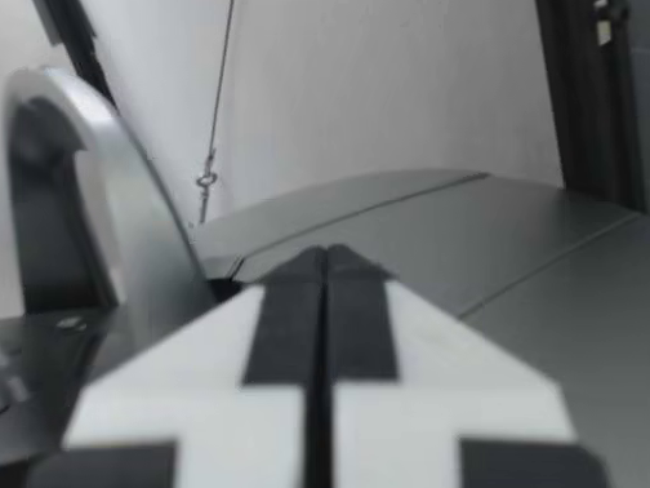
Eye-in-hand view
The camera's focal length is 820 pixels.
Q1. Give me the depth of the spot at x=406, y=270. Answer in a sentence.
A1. It's about 9.7 inches away.

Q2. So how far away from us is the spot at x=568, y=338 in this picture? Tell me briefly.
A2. About 7.8 inches.

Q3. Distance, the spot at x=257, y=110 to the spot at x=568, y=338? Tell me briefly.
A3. Estimated: 14.9 inches.

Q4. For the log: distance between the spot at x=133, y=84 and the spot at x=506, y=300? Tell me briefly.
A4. About 21.4 inches, straight-line.

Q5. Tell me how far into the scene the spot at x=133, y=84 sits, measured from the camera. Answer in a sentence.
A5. Its depth is about 27.5 inches.

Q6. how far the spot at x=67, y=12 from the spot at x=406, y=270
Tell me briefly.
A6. Close to 22.0 inches.

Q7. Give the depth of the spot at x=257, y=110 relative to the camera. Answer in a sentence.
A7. The spot at x=257, y=110 sits about 21.5 inches away.

